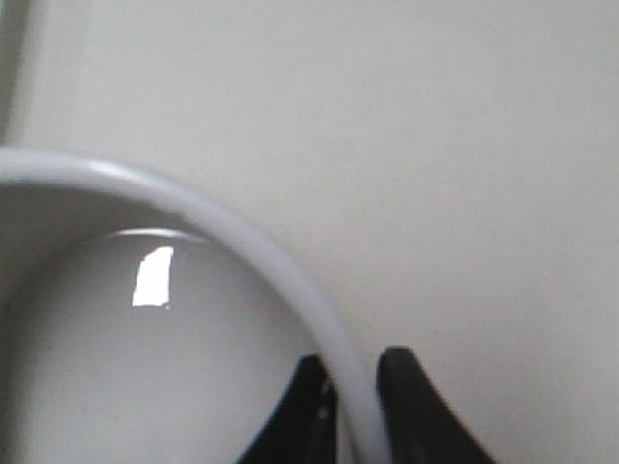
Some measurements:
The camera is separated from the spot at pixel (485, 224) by 8.0 in.
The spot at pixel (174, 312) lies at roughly 6.9 in from the camera.
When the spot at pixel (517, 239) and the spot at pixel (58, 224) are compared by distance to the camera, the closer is the spot at pixel (58, 224).
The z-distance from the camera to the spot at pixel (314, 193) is 7.8 in.
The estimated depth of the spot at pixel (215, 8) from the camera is 7.8 in.
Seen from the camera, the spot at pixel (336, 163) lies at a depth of 7.8 in.
